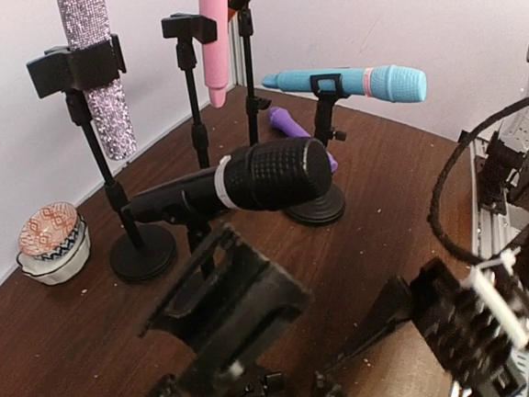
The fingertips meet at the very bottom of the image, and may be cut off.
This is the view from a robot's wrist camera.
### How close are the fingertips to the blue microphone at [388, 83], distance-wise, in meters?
The gap from the gripper tips to the blue microphone at [388, 83] is around 0.33 metres.

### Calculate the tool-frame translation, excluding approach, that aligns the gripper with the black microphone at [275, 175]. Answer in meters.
Aligning the claw with the black microphone at [275, 175] in the gripper's own frame takes 0.02 metres right and 0.04 metres up.

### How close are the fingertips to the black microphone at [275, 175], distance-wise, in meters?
The gap from the gripper tips to the black microphone at [275, 175] is around 0.12 metres.

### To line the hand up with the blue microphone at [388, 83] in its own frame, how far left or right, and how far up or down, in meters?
In the end effector's frame, pointing the fingers straight at the blue microphone at [388, 83] calls for a shift of 0.16 metres right and 0.11 metres up.

